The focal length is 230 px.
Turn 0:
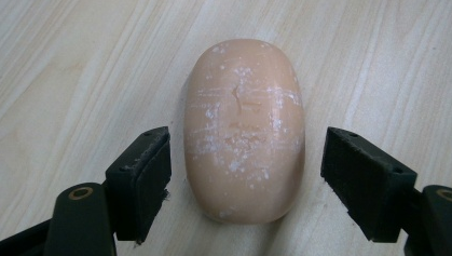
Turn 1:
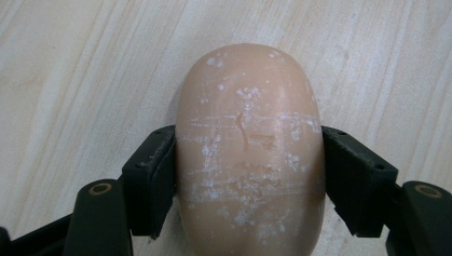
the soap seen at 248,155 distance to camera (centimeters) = 7
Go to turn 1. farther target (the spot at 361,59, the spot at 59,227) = spot at 361,59
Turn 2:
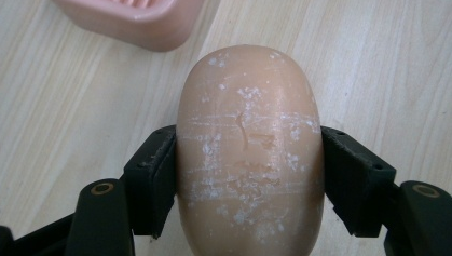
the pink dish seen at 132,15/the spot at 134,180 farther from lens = pink dish seen at 132,15
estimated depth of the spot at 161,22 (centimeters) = 12
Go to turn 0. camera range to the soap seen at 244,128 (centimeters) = 10
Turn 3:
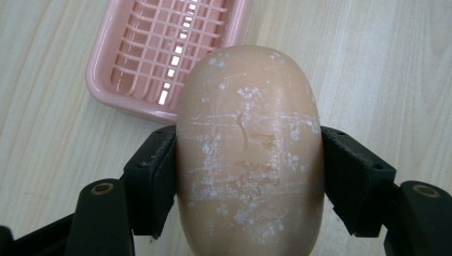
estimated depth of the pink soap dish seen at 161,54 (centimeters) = 16
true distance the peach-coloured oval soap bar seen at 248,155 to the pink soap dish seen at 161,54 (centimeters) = 12
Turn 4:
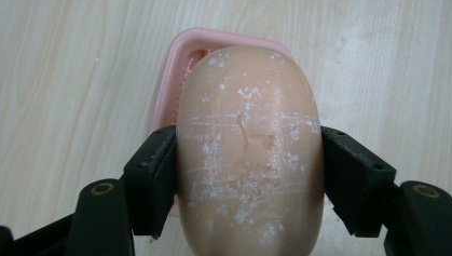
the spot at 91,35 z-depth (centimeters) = 19
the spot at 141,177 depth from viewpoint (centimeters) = 7
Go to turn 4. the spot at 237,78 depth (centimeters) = 8
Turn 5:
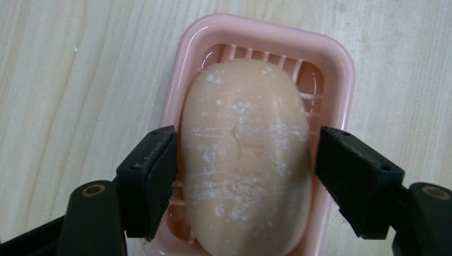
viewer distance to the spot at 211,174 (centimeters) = 8
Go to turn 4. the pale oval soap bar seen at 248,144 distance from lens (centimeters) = 7
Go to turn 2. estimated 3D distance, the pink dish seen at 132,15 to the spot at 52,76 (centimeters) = 8
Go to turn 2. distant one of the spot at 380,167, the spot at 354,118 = spot at 354,118
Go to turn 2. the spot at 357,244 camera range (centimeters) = 13
